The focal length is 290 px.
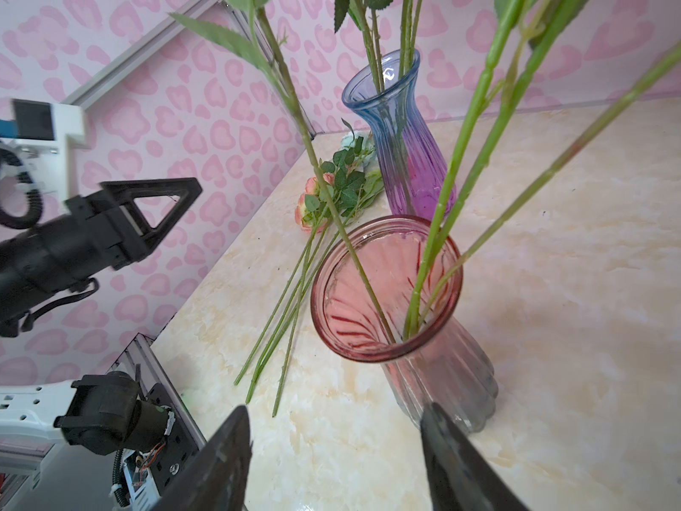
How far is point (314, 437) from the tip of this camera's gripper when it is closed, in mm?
313

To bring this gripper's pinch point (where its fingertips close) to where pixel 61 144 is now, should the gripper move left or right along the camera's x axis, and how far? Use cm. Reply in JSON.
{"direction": "left", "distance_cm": 24.0}

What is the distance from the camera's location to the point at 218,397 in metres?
0.470

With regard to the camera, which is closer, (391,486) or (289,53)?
(391,486)

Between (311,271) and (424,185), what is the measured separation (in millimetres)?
251

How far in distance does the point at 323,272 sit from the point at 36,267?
24.6 centimetres

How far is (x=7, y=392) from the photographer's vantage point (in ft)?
1.172

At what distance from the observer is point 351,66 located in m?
0.683

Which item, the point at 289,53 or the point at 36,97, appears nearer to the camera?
the point at 36,97

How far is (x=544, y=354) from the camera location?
0.300 m

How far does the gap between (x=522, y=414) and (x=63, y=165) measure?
0.476 metres

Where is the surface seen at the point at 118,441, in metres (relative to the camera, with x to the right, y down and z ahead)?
(-0.307, 0.240, 0.384)

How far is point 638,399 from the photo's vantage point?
9.85 inches

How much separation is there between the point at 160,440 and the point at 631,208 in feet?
2.365

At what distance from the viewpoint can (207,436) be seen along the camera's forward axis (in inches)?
17.13

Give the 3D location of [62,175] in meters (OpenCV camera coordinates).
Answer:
(-0.247, -0.067, 0.248)

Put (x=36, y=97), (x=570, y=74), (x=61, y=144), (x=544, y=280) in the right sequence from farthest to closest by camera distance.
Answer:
1. (x=36, y=97)
2. (x=570, y=74)
3. (x=544, y=280)
4. (x=61, y=144)

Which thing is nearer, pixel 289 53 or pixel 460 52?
pixel 460 52

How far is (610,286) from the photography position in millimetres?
307

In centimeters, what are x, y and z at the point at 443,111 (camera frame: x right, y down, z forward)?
(22.8, -29.8, 64.0)

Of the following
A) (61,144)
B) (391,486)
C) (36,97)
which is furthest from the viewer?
(36,97)

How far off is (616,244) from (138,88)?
2.881ft

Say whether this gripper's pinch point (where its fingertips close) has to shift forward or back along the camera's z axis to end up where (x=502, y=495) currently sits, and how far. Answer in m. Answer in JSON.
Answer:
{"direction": "back", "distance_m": 0.035}

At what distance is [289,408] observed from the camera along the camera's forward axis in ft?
1.307

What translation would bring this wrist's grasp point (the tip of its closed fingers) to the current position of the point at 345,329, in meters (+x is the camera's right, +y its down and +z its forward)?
(0.006, -0.005, 0.095)

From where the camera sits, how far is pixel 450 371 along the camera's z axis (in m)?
0.220

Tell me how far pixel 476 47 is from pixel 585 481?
0.591 meters
